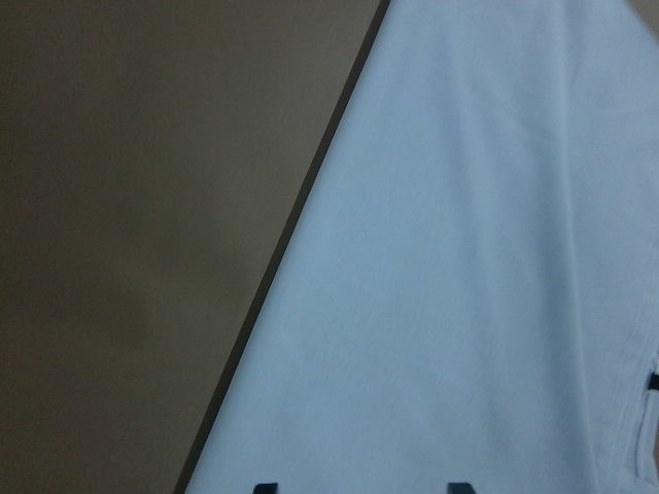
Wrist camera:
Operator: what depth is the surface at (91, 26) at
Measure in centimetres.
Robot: approximately 20.6 cm
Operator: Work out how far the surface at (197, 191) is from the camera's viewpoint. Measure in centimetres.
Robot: approximately 22.6 cm
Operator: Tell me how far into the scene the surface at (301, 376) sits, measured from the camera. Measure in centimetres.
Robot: approximately 25.1 cm
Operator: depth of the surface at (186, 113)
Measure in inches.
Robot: approximately 8.8 in
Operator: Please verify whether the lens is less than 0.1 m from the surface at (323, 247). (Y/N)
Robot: N
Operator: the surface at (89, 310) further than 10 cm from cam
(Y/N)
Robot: Y
